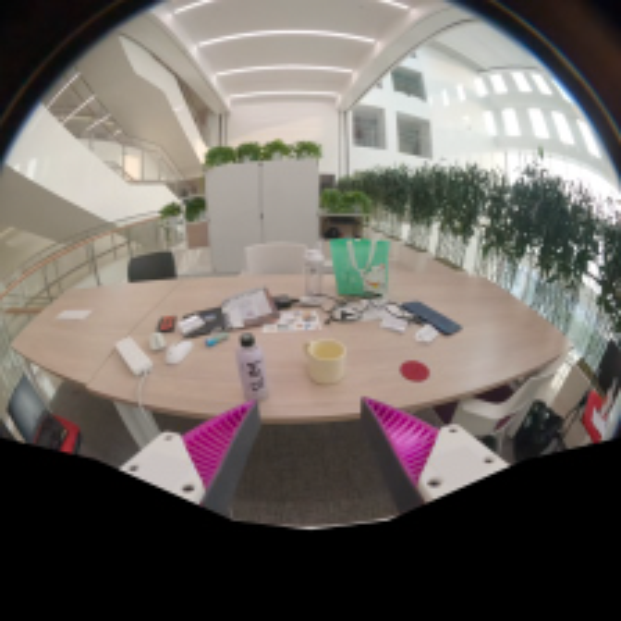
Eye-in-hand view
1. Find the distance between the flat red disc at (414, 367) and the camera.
Estimated at 0.653 m.
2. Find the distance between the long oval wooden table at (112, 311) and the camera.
Estimated at 0.937 m.
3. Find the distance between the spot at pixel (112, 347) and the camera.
Estimated at 0.668 m.
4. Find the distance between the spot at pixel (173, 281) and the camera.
Estimated at 1.322 m.
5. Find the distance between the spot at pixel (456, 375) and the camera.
Estimated at 0.603 m.
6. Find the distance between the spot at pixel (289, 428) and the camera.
Estimated at 1.549 m.
